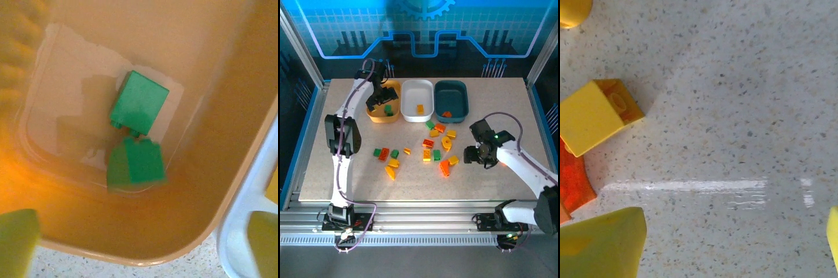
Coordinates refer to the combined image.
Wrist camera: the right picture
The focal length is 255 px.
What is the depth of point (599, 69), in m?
0.172
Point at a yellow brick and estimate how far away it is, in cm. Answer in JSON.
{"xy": [591, 115], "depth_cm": 14.6}
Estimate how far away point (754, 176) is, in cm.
18.3
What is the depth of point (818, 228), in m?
0.189
